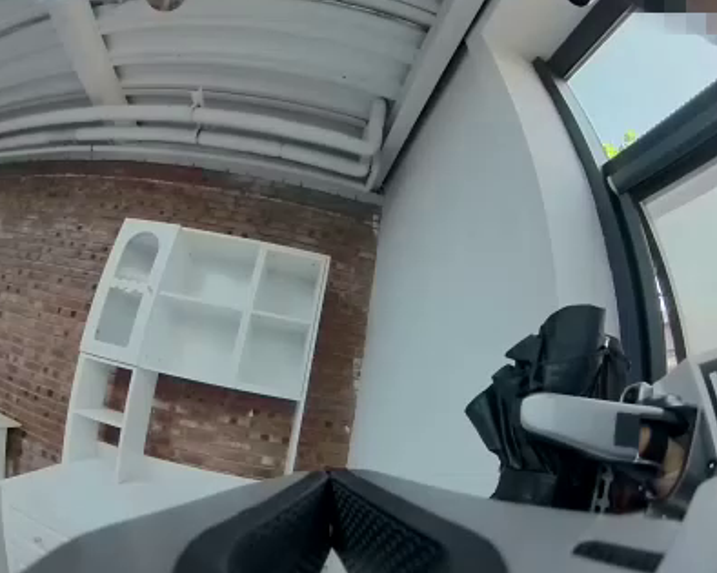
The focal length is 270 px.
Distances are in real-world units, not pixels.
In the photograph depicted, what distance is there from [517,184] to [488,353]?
1.396ft

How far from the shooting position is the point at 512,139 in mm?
694

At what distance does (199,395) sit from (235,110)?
1755mm

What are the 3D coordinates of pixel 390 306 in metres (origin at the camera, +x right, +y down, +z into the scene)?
(0.149, 0.092, 1.280)

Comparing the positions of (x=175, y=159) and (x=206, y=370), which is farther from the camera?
(x=175, y=159)

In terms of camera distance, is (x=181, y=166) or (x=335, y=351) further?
(x=181, y=166)

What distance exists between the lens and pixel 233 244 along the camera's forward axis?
1.19 meters

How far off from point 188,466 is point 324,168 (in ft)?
5.78

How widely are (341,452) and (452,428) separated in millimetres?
829

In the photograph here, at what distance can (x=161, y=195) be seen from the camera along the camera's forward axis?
1441mm

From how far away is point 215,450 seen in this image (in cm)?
107.1

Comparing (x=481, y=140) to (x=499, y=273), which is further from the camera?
(x=481, y=140)

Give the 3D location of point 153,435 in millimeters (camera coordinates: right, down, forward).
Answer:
(-999, 715, 997)

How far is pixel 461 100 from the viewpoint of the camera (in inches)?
40.73

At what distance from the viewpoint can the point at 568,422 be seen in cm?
12.4

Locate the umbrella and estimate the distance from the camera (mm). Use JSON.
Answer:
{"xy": [572, 351], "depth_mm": 159}

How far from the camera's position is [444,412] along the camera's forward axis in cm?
70.2

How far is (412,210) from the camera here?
1.32m
